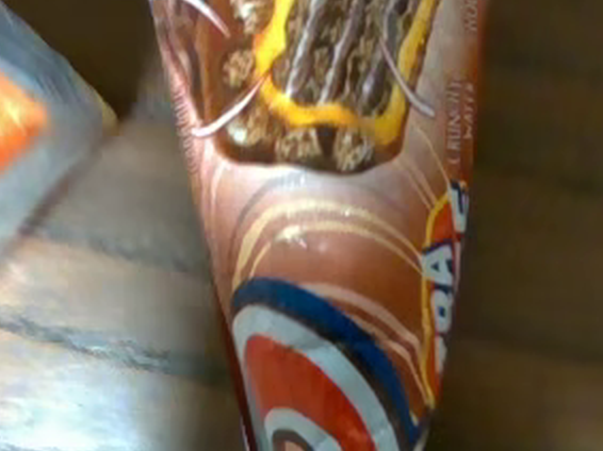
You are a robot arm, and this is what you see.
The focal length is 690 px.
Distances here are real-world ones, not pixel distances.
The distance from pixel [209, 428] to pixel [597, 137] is 7.2 cm.
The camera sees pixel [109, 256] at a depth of 10.2 cm.
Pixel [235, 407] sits 10.4 cm from the camera.
